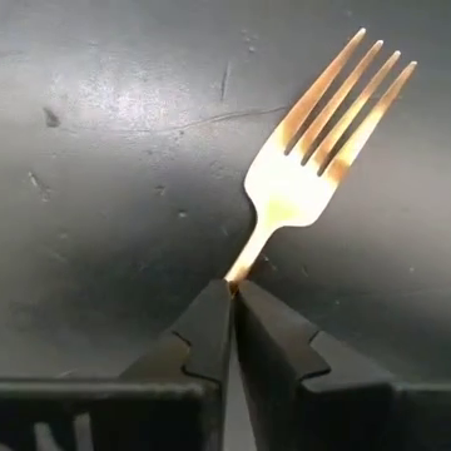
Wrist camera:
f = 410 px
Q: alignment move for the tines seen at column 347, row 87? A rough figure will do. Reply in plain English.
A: Move 0.03 m right and 0.05 m up.
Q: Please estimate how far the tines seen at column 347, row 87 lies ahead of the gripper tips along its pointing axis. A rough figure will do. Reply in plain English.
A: Roughly 0.03 m ahead of the tips.
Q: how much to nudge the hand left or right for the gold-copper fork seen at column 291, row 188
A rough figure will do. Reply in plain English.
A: 0.02 m right, more or less.
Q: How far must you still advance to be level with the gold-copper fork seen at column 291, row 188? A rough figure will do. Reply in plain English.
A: 0.02 m in the pointing direction.
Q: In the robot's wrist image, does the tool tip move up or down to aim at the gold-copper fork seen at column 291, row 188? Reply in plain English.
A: It has to go up to point at the gold-copper fork seen at column 291, row 188.
